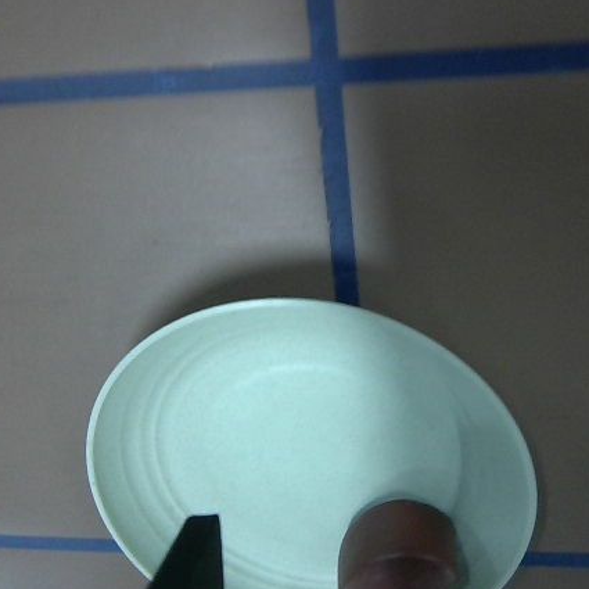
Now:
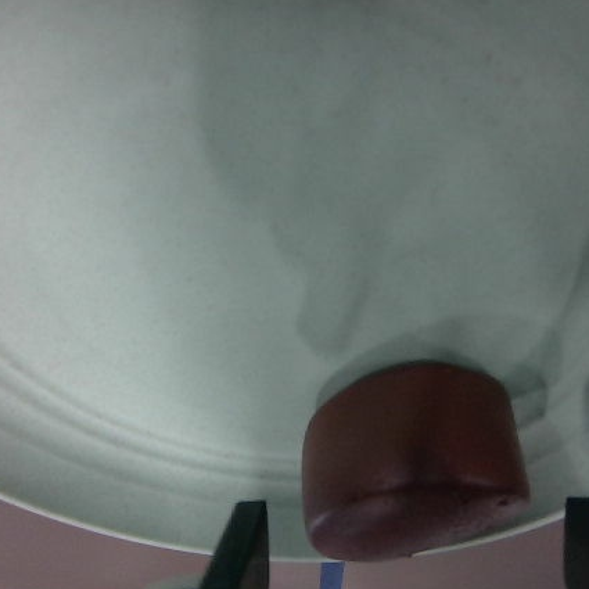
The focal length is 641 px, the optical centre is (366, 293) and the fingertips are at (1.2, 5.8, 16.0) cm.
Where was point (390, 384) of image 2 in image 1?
[384, 507]
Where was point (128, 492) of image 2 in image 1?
out of view
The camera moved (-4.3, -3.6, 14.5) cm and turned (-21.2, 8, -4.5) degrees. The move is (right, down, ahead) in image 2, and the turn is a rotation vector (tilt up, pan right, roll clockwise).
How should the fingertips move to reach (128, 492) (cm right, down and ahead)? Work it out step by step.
Same point in image 1: out of view, so can't triangulate
Depth ≈ 19.5 cm
Right of the camera = (x - centre x) · depth / focal length = (128 - 366) · 19.5 / 641 = -7.2 cm
Down from the camera = (y - centre y) · depth / focal length = (492 - 293) · 19.5 / 641 = 6.1 cm
From the fingertips = (right, down, depth) - fingertips = (-7.2, 6.1, 19.5) - (1.2, 5.8, 16.0) = (-8.4, 0.3, 3.5) cm
Between the fingers? no
